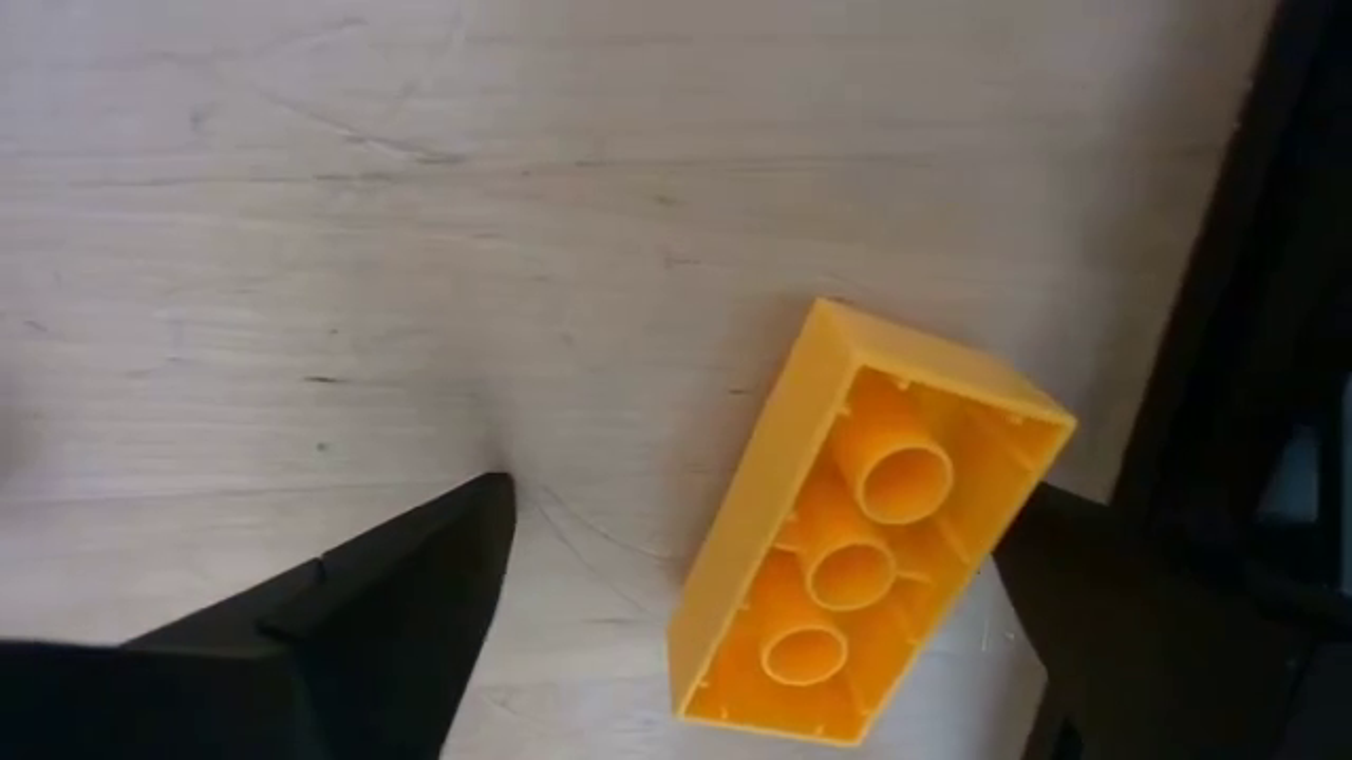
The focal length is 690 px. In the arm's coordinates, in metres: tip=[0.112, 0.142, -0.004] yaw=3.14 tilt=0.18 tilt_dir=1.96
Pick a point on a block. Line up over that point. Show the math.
Block: pixel (909, 440)
Spot straight below the gripper: (745, 501)
Error right in the picture ≈ 0.016 m
Error up in the picture ≈ 0.024 m
Picture right, in the arm's axes = (cos(yaw), sin(yaw)) = (cos(3.14), sin(3.14)) = (-1.000, 0.002)
Picture up, in the arm's axes = (-sin(yaw), cos(yaw)) = (-0.002, -1.000)
Move = error right × picture right + error up × picture up = 0.016 × (-1.000, 0.002) + 0.024 × (-0.002, -1.000) = (-0.016, -0.024) m
Target = tip + move = (0.112, 0.142) + (-0.016, -0.024) = (0.096, 0.118) m
Distance to move = √((-0.016)² + (-0.024)²) = 0.029 m
Lined up before moving (within 0.02 m)? 0.029 ≥ 0.02, so no
